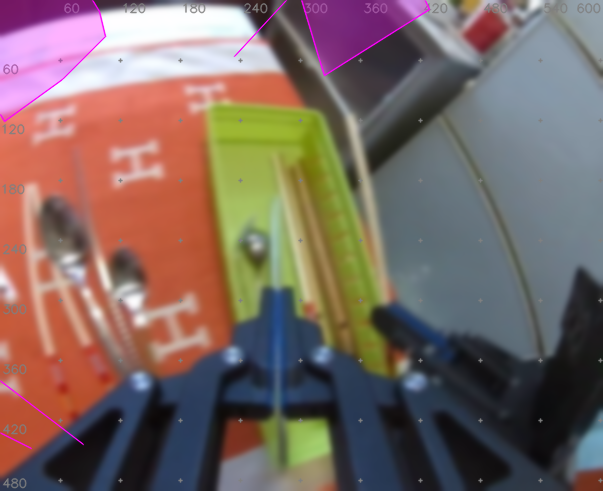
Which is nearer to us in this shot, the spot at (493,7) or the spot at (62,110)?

Going with the spot at (62,110).

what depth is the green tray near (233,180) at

I'd say 0.272 metres.

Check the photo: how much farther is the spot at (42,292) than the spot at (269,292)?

Around 0.054 metres, I think.

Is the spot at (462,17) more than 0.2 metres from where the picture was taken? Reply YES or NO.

YES.

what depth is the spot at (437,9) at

0.447 metres.

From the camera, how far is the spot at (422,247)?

The depth is 0.672 metres.

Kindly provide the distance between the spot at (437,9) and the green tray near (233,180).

It's about 0.600 metres.

